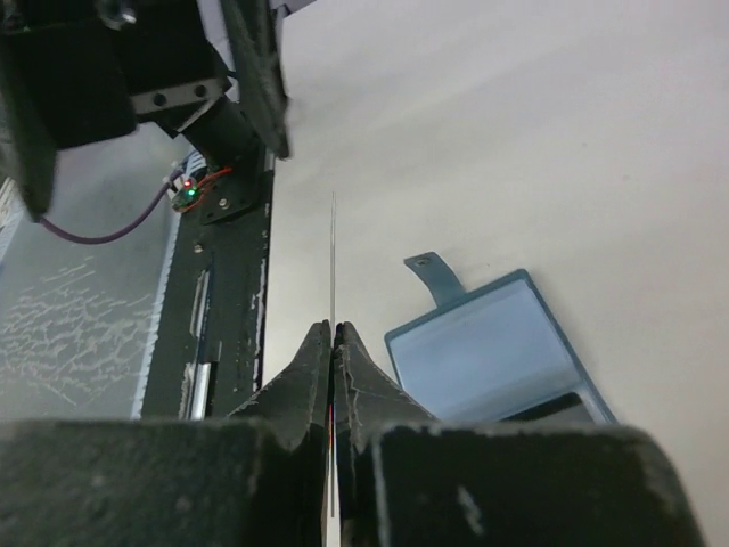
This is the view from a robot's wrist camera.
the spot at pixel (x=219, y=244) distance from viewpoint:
19 inches
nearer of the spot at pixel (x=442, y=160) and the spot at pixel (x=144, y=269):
the spot at pixel (x=442, y=160)
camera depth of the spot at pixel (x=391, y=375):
13 inches
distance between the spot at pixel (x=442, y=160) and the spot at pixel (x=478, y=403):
8 inches
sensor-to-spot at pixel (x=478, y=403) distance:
11 inches
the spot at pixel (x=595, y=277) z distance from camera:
12 inches
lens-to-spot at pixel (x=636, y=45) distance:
15 inches
